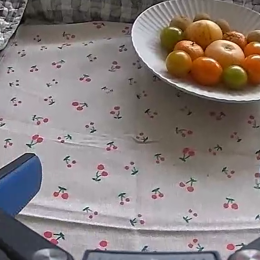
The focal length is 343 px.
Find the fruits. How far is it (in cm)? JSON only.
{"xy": [214, 52], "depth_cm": 39.1}
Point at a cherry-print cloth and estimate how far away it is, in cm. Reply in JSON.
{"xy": [115, 133], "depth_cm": 34.5}
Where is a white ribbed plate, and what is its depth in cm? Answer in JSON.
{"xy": [156, 27], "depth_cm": 44.1}
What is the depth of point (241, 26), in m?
0.470
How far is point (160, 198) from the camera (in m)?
0.293
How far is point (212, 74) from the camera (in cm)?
36.7
